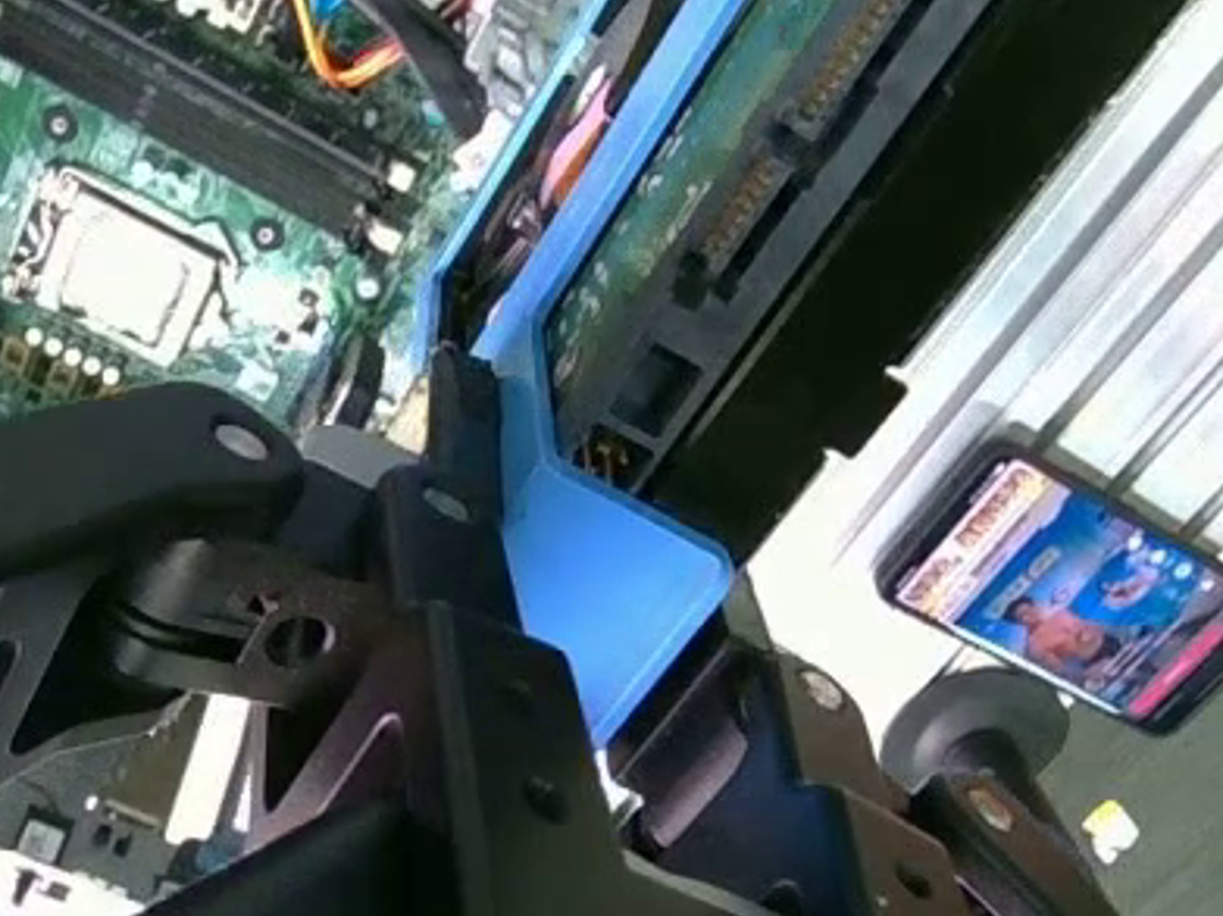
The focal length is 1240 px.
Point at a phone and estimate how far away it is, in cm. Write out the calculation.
Pixel: (1024, 561)
Endpoints: (1039, 675), (1131, 512)
Size in pixels = √((1131 − 1039)² + (675 − 512)²) = 187 px
Real size ≈ 7.8 cm
Depth = focal length × real size / size in pixels = 1240 × 7.8 / 187 = 51.7 cm
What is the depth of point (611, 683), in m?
0.134
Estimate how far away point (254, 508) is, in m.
0.104
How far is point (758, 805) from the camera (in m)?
0.112
